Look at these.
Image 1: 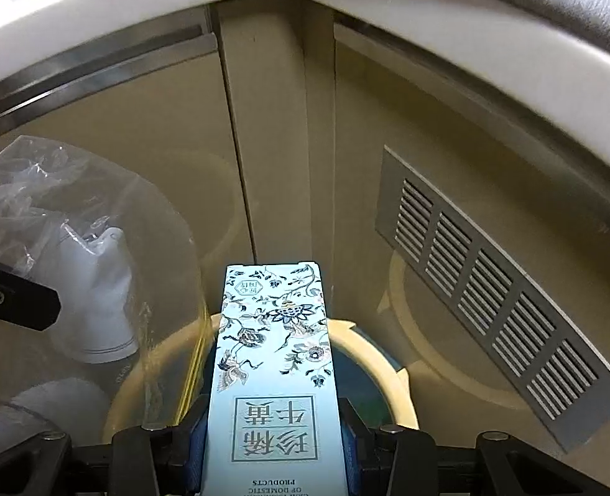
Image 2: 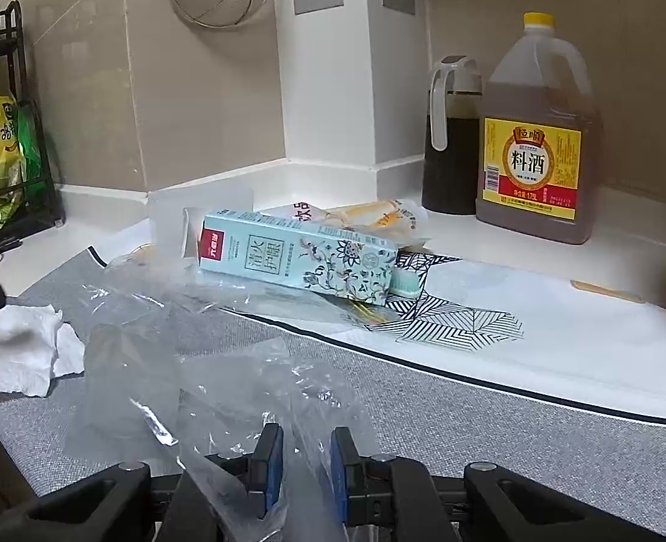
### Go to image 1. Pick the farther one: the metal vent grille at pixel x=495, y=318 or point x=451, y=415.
Point x=451, y=415

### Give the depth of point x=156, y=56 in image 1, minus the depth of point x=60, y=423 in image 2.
11.9 cm

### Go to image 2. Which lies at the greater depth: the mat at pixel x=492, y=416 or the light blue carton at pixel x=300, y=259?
The light blue carton

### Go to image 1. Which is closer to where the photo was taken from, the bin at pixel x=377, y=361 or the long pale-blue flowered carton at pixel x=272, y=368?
The long pale-blue flowered carton

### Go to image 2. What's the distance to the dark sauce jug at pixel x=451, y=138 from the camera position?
51.3 cm

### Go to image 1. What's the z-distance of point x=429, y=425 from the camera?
42.0 cm

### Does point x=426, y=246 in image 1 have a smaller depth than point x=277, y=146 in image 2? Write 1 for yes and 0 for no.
1

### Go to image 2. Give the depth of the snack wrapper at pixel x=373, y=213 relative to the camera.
39.6 cm

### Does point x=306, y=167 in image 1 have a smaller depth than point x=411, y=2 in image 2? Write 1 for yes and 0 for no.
1

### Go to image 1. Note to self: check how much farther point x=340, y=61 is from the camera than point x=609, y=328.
12.5 cm

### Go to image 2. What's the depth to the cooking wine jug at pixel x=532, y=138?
43.8 cm

